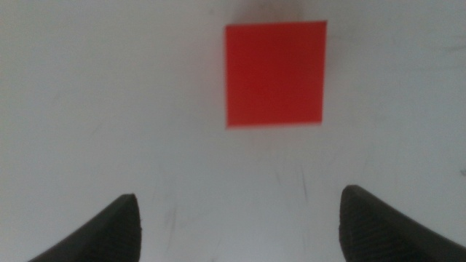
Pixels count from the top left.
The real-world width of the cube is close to 2 in.
